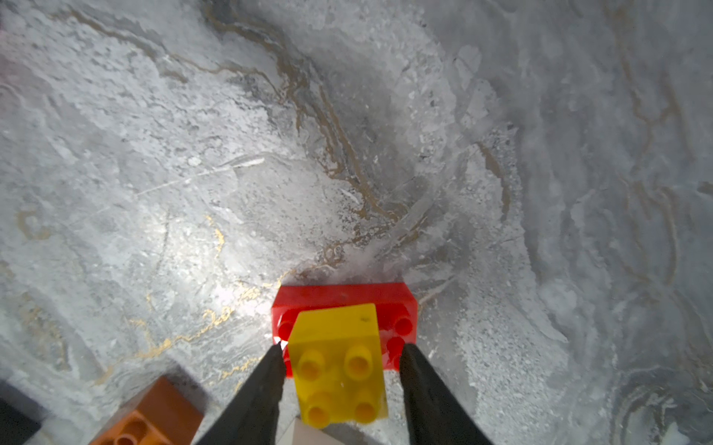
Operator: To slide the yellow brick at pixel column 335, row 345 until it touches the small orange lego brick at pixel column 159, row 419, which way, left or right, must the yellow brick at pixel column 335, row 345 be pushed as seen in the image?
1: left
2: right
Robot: 1
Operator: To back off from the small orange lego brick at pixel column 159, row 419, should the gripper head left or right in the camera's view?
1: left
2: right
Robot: 2
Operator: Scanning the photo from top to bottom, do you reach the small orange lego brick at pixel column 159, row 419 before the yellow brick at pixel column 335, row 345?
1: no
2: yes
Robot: 1
